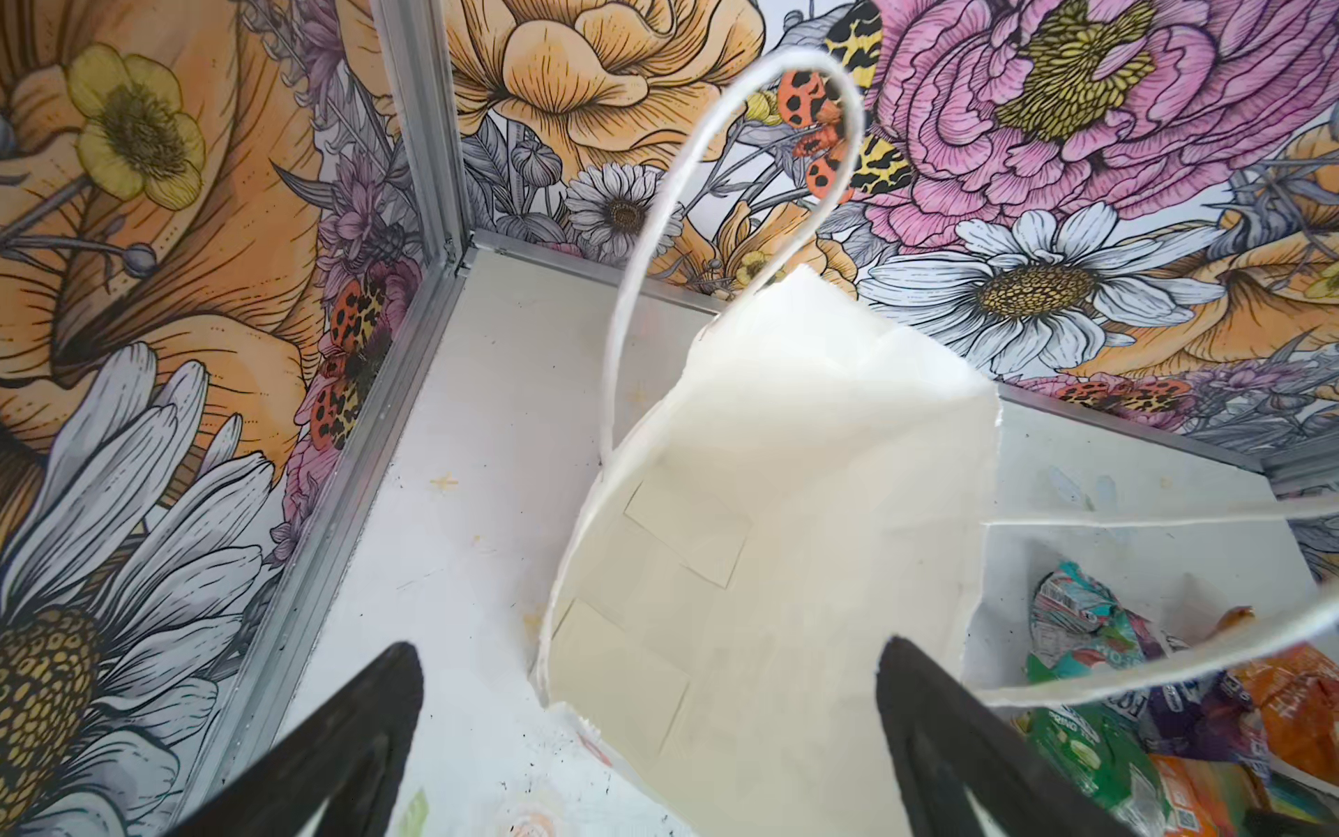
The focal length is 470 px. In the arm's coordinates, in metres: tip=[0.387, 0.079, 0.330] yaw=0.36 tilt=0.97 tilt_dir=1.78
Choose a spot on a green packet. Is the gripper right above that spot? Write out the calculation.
Green packet: pixel (1081, 739)
Spot straight below the gripper: (562, 675)
Error right in the image ≈ 0.380 m
Error up in the image ≈ -0.043 m
Image right, in the arm's axes = (cos(yaw), sin(yaw)) = (cos(0.36), sin(0.36)) = (0.936, 0.352)
Image up, in the arm's axes = (-sin(yaw), cos(yaw)) = (-0.352, 0.936)
Move = error right × image right + error up × image up = 0.380 × (0.936, 0.352) + (-0.043) × (-0.352, 0.936) = (0.371, 0.094) m
Target = tip + move = (0.387, 0.079) + (0.371, 0.094) = (0.758, 0.173) m
Length of the move = √(0.371² + 0.094²) = 0.383 m
Lined up (within 0.02 m)? 0.383 ≥ 0.02, so no
